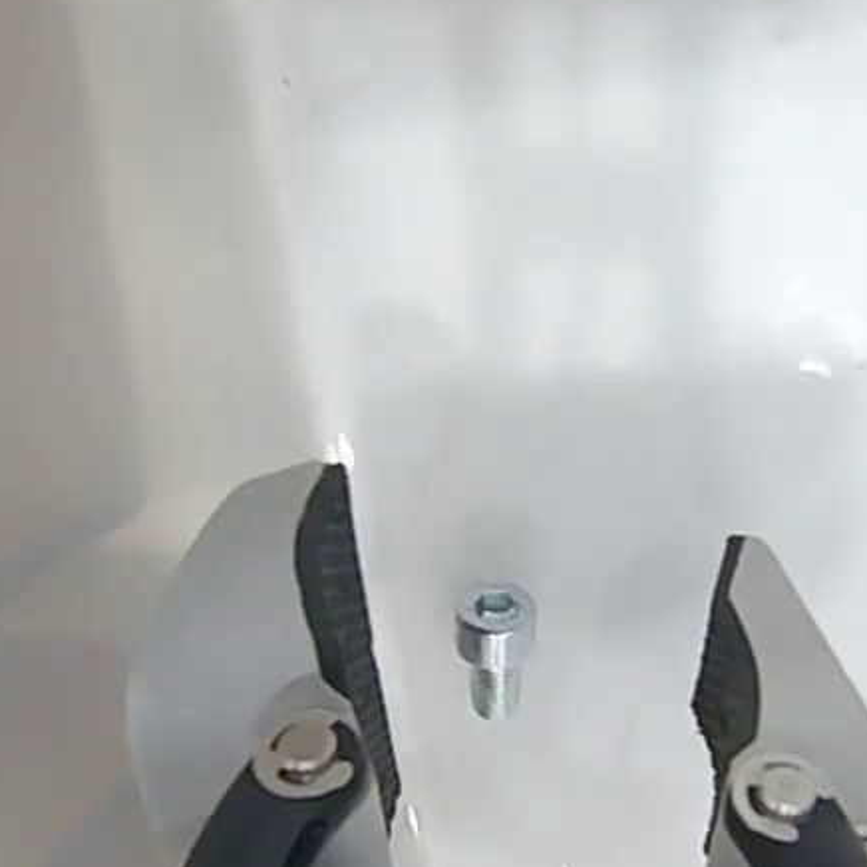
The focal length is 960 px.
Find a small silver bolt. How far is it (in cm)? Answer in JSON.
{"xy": [492, 653], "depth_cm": 15.1}
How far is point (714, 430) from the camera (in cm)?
13.5
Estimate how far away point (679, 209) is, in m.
0.125
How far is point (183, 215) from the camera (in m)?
0.141
